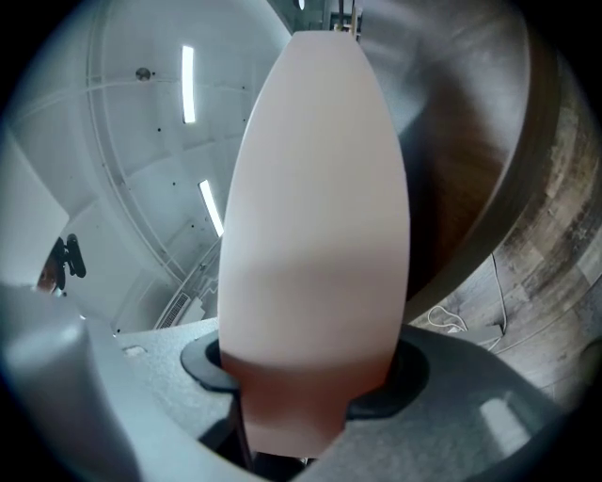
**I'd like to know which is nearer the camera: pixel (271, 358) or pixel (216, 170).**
pixel (271, 358)

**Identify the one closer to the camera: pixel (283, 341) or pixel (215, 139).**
pixel (283, 341)

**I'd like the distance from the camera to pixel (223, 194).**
377 centimeters

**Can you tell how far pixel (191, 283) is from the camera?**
268 centimeters

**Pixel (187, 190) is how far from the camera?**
253 centimeters

